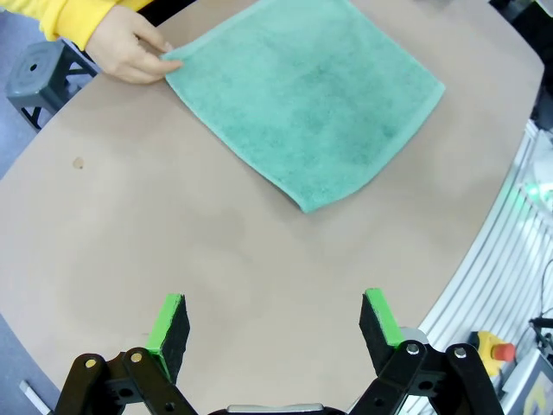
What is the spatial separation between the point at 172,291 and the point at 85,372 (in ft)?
0.954

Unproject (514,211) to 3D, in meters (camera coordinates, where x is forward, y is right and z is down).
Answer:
(0.593, 0.568, -0.002)

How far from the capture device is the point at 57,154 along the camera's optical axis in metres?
0.368

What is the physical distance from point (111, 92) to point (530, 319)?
0.929 metres

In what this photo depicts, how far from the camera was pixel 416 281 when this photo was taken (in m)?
0.395

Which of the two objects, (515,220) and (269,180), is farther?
(515,220)

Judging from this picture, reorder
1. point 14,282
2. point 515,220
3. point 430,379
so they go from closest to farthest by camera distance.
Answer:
point 430,379 → point 14,282 → point 515,220

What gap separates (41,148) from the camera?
1.201 ft

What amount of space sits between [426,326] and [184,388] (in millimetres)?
439

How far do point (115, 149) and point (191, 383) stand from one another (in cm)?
32.0

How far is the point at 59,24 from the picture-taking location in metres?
0.299

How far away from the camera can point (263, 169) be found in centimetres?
39.6

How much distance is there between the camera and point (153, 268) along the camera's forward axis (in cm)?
36.1

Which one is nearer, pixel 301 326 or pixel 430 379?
pixel 430 379

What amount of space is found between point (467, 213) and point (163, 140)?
0.455 m

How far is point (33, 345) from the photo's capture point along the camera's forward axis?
0.318 metres

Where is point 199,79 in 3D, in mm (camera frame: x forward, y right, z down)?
(409, -108, -187)

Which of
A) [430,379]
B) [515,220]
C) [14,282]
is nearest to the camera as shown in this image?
[430,379]

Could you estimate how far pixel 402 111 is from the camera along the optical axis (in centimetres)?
43.7

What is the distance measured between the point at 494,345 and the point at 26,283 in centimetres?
80.8

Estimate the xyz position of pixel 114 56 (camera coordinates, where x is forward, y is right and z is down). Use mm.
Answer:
(328, -205, -198)

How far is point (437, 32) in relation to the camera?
1.597 ft
